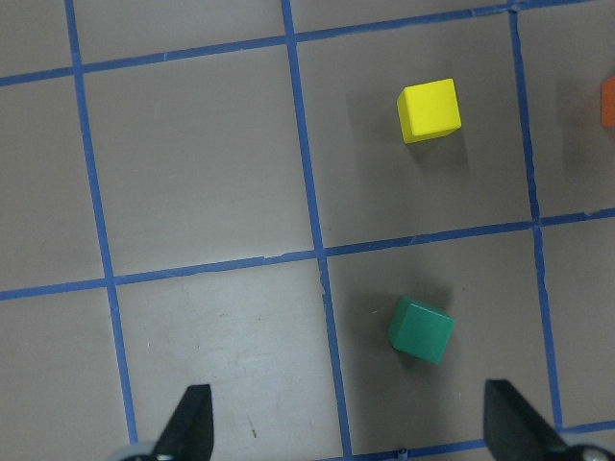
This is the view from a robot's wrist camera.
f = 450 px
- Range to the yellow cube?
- The camera is 43.9 cm from the yellow cube.
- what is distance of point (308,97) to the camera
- I'd say 49.0 cm.
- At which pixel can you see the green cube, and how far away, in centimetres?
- (422,329), 44.6 cm
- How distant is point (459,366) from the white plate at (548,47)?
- The camera can't see the white plate from here.
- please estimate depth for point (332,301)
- Its depth is about 49.7 cm.
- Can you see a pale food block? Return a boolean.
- False
